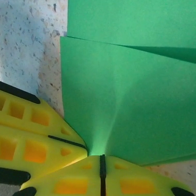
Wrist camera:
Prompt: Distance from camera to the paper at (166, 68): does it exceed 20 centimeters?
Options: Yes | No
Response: No

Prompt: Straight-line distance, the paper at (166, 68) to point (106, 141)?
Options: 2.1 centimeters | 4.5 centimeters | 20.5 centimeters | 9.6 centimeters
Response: 4.5 centimeters

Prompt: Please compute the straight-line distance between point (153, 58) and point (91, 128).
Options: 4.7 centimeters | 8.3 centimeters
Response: 4.7 centimeters

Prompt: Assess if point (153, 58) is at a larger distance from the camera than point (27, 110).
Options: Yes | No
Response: No

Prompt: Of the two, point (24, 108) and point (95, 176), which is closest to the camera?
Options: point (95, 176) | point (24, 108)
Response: point (95, 176)

